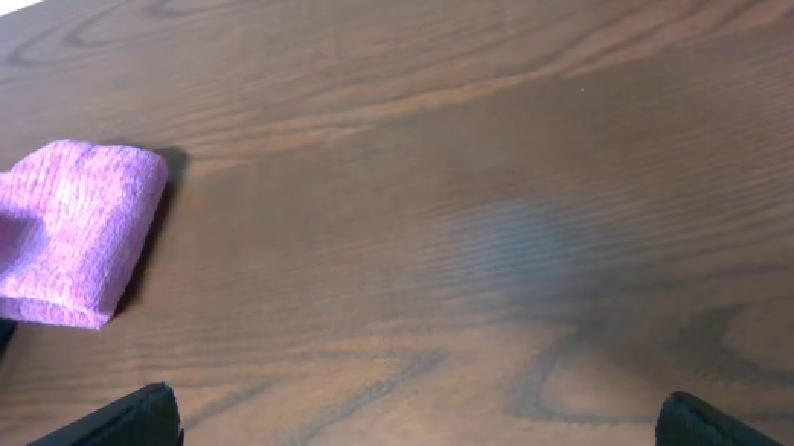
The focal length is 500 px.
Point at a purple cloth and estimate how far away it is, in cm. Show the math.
Location: (43, 253)
Opposite edges: (19, 319), (84, 141)
Size in the image = √((84 − 19)² + (319 − 141)²) = 189 px
True size ≈ 14.6 cm
Distance from the camera = focal length × true size ÷ size in the image = 500 × 14.6 ÷ 189 = 38.6 cm
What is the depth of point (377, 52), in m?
0.41
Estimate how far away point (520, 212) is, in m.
0.32
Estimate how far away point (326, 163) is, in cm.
37.5
